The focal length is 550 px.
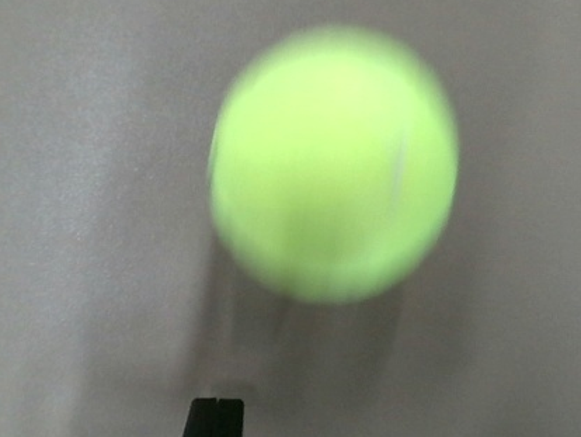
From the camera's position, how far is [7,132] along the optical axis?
0.522 feet

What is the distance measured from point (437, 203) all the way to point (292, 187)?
4.0cm

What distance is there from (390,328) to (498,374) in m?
0.040

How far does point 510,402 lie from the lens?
0.183 meters

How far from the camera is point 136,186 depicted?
0.165 meters

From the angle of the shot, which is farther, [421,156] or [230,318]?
[230,318]

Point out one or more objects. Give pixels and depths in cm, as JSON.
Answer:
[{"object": "ball", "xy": [333, 162], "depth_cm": 13.8}]

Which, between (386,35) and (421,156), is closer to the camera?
(421,156)

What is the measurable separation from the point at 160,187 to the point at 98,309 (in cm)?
4.2

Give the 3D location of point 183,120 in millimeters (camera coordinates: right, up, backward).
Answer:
(-33, 30, -166)

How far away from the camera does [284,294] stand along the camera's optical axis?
0.172 metres

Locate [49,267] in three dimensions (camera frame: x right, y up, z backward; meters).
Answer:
(-0.074, -0.015, -0.162)

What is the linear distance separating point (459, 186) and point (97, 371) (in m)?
0.129

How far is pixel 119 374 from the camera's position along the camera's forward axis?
16.5 centimetres

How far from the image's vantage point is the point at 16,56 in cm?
15.9

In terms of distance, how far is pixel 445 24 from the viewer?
17.8 centimetres

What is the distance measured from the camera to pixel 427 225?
0.147 meters
